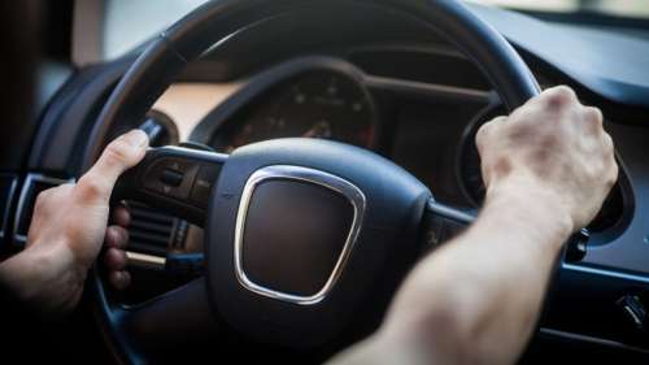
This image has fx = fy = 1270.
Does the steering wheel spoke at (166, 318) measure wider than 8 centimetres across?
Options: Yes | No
No
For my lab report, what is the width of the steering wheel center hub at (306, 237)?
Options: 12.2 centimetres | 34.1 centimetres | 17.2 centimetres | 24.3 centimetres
17.2 centimetres
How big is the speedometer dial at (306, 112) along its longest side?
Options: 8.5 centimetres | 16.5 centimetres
16.5 centimetres
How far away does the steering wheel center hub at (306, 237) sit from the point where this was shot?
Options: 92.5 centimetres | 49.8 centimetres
92.5 centimetres
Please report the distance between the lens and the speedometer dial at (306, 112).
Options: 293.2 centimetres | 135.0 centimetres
135.0 centimetres
